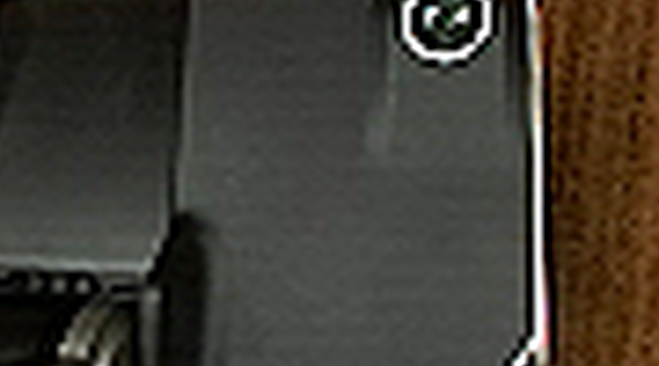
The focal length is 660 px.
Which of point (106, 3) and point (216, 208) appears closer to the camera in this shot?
point (216, 208)

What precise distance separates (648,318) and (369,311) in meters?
0.357

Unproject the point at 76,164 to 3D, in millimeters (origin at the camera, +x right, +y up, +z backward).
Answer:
(-188, 14, -474)

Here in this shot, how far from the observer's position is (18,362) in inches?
12.17

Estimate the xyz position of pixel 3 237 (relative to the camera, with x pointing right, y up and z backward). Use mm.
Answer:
(-243, -41, -467)

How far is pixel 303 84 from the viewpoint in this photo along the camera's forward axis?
0.430 m

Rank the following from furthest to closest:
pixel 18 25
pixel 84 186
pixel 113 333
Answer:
pixel 18 25 > pixel 84 186 > pixel 113 333

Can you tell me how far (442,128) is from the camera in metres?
0.416

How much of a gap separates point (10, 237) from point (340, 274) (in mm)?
250

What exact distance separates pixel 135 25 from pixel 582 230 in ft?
1.481

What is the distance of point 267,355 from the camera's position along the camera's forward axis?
1.311ft

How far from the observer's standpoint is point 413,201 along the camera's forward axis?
0.411m

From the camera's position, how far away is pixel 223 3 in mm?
448

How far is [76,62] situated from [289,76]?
0.184 m

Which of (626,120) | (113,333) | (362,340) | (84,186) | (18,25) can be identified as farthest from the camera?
(626,120)

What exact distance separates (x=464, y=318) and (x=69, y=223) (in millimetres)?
279

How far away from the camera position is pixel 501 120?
1.359 feet

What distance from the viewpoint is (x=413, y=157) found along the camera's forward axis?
41.6 cm

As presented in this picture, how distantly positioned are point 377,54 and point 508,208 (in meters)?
0.124

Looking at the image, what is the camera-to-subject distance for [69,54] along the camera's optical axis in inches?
19.68

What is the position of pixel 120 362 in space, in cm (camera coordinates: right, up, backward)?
(-11.3, -9.7, -34.5)

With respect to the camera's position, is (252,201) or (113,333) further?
(252,201)
